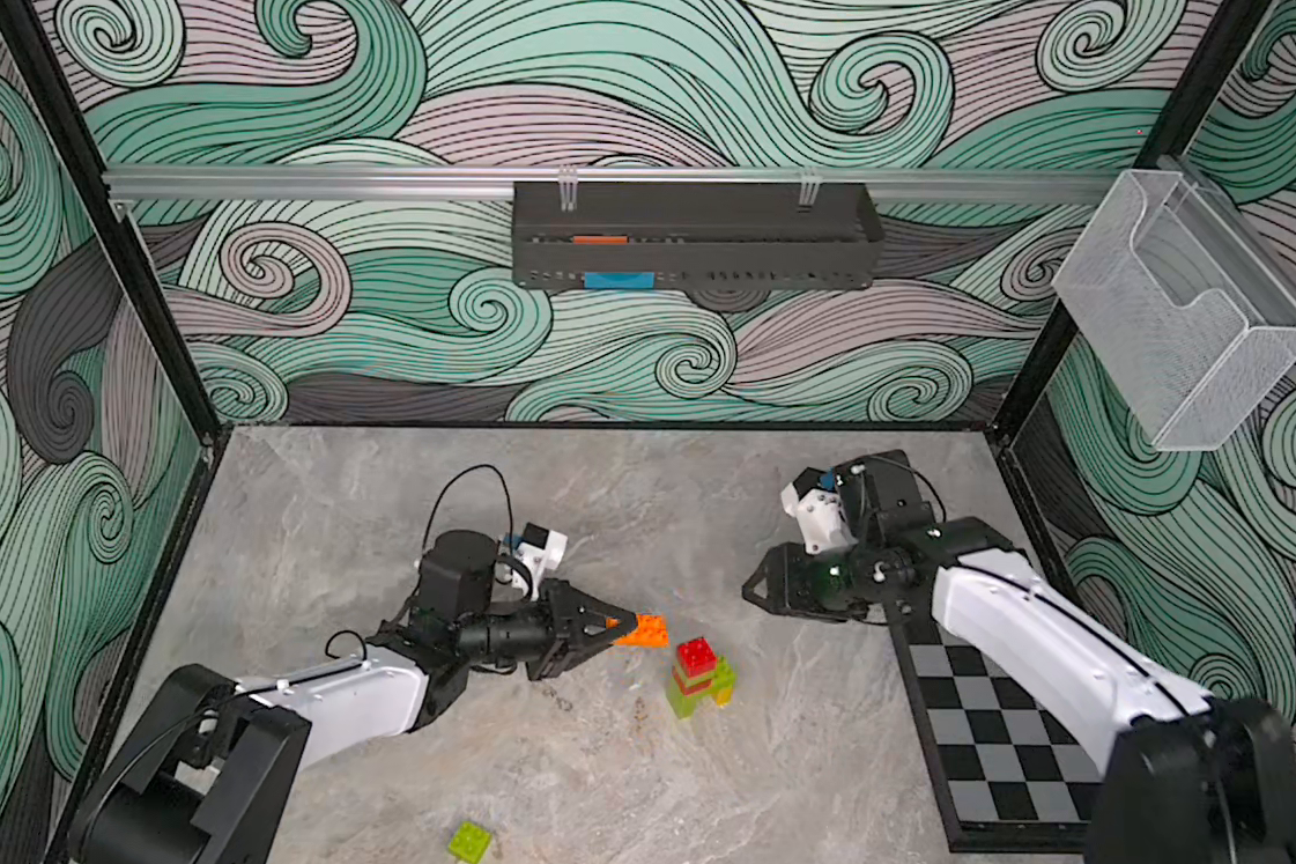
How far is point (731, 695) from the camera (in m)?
0.957
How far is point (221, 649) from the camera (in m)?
1.000
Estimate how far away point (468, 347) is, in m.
1.173
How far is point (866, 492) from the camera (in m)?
0.715
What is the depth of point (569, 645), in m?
0.777
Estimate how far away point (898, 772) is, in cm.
90.4
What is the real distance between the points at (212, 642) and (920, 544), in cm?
80.0
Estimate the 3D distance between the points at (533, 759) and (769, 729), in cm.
26.5
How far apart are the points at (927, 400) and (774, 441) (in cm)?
24.2
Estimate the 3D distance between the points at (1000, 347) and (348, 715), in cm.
102.6
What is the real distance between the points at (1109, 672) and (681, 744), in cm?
49.9
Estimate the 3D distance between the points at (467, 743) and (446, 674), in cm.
26.2
